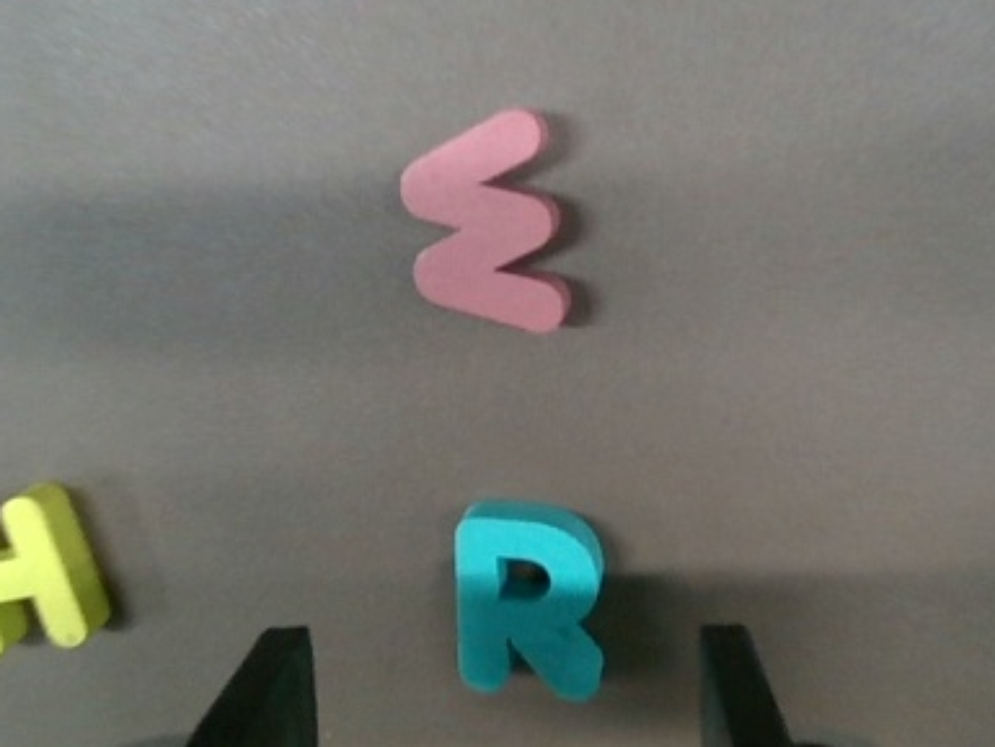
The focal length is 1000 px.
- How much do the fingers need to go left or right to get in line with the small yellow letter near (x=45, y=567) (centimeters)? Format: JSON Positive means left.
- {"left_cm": 9.0}
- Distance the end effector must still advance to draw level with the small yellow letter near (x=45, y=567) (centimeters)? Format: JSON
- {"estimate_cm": 2.9}
